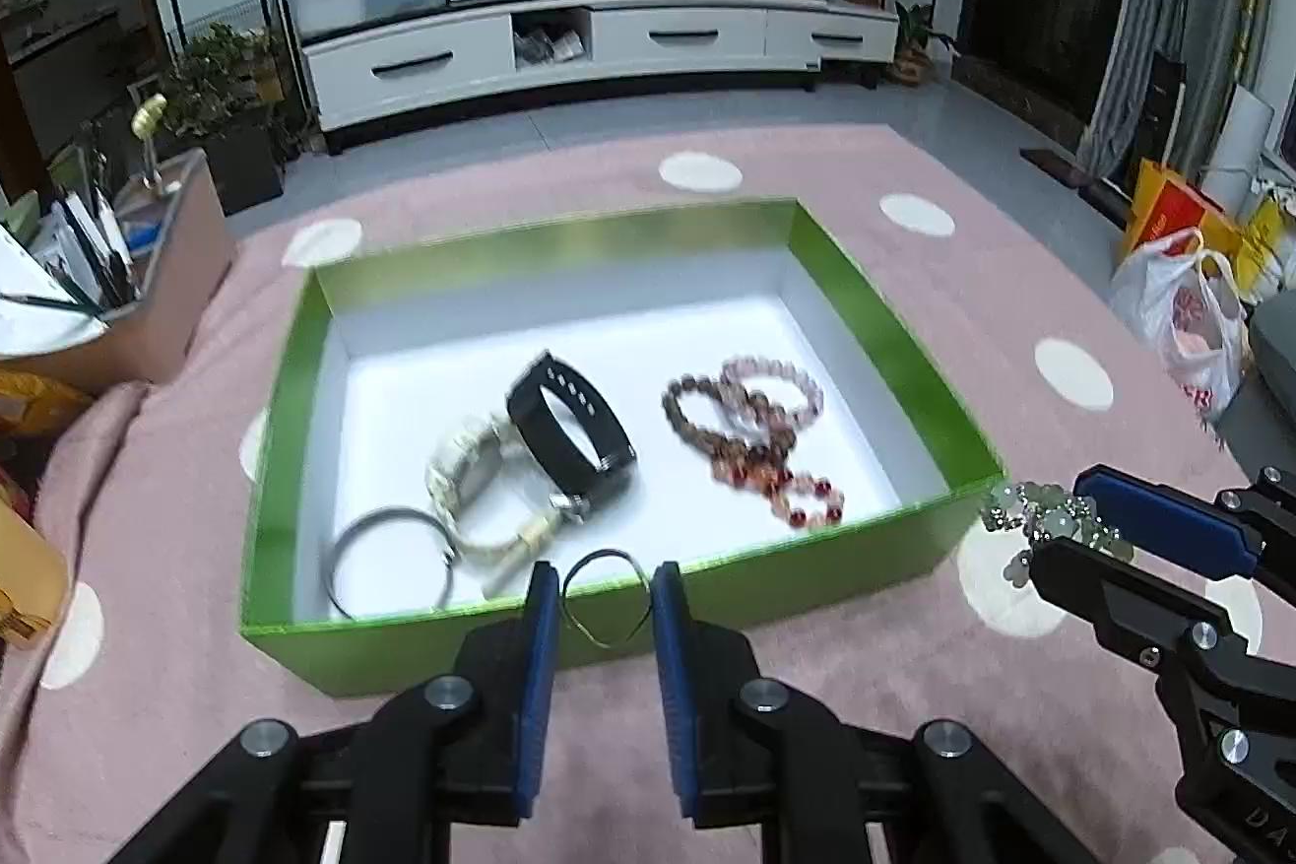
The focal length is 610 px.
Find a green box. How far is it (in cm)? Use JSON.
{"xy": [369, 655], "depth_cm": 18.0}
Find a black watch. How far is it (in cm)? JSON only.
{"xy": [578, 478], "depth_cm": 24.5}
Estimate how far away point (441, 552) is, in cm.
25.6
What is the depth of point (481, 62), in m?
1.506
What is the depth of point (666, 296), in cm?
35.1
